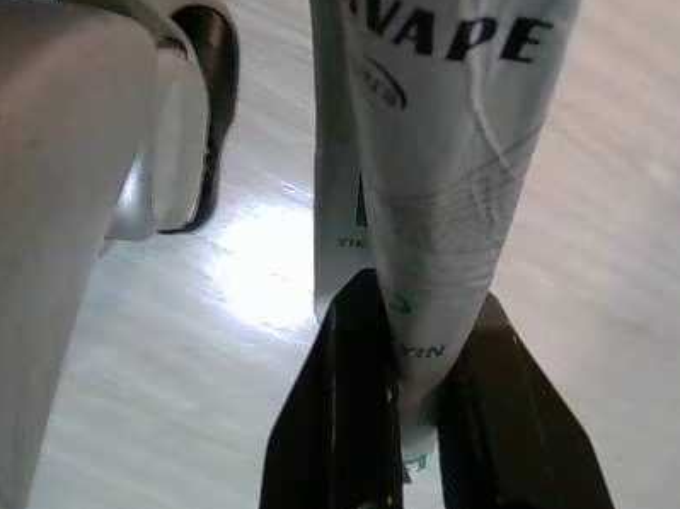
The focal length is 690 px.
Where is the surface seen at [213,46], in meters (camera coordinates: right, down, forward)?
(-0.101, -0.167, 0.543)

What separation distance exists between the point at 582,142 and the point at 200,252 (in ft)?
1.146

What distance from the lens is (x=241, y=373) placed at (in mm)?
657

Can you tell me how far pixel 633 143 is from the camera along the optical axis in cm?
60.2

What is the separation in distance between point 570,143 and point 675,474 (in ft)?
1.203

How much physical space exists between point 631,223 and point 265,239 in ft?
1.087

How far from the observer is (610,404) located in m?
0.679

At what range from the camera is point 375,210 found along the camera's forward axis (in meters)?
0.064

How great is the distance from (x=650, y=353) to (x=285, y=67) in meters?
0.435

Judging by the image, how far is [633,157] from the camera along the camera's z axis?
606 millimetres

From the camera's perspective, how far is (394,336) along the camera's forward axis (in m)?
0.076

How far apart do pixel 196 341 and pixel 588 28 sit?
43.8 centimetres

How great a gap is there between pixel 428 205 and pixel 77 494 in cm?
72.1

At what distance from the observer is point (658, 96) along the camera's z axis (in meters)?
0.589

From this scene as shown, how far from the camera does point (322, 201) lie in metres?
0.109

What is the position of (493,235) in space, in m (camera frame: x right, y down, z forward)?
(0.014, -0.002, 0.064)

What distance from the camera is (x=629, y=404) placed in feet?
2.236

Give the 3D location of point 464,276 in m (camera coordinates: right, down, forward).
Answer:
(0.012, 0.002, 0.066)
